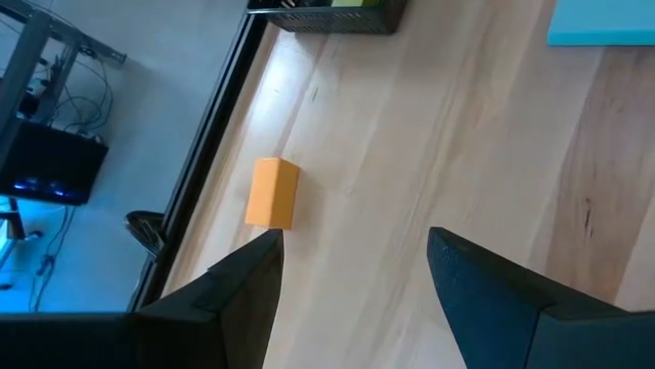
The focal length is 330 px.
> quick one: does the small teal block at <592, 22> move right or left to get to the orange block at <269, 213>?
left
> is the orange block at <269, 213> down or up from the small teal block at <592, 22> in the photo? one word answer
down
